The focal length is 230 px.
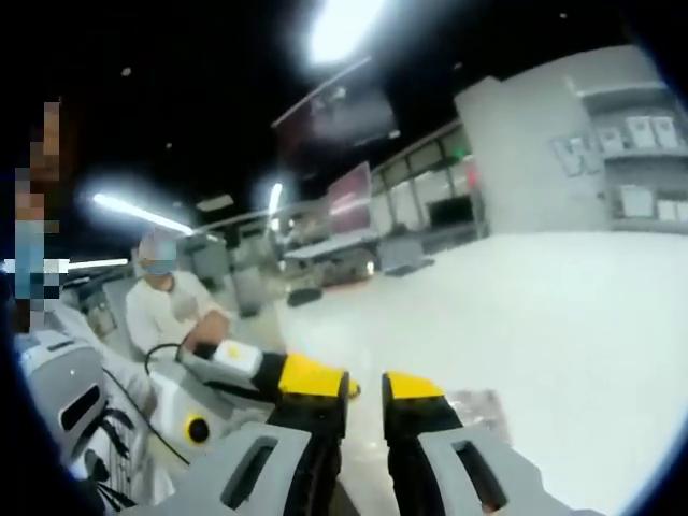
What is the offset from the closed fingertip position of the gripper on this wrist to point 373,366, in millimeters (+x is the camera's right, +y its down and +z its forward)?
(6, 61, 119)

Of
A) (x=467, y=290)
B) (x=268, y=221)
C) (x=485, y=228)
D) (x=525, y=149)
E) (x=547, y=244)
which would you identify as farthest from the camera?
(x=268, y=221)

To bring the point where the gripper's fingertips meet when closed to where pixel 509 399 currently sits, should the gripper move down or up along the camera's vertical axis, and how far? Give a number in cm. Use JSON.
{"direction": "down", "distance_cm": 5.5}

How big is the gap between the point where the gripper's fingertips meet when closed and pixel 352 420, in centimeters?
8.6

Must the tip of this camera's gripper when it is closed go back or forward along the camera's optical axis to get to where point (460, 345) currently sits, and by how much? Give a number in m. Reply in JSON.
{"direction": "forward", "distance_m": 0.116}

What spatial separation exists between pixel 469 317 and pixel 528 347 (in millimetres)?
124

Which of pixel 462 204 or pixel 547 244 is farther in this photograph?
pixel 462 204

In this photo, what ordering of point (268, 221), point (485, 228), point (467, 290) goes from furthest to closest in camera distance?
point (268, 221), point (485, 228), point (467, 290)

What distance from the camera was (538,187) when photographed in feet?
6.63

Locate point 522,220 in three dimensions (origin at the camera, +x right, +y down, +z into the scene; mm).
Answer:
(2087, -574, 2311)

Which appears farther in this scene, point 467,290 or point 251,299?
point 251,299

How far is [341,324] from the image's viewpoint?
0.40 meters

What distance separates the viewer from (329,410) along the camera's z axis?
0.07 m

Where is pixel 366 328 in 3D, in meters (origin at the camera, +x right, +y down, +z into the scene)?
(0.012, 0.101, 0.360)

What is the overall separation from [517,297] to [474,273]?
211 mm

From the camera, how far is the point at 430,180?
12.360 ft

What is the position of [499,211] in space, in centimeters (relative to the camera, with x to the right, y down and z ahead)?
(187.8, -73.3, 256.8)

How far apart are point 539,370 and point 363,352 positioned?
0.21m

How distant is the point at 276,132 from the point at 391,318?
998mm

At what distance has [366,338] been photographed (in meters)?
0.33

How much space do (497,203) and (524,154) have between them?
2.637 ft

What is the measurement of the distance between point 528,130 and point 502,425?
3.23 m

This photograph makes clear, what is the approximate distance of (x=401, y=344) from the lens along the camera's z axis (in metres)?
0.28

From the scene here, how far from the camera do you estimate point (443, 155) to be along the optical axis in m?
3.37

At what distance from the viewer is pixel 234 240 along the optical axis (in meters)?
3.68

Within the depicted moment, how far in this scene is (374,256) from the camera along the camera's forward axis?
92.7 cm
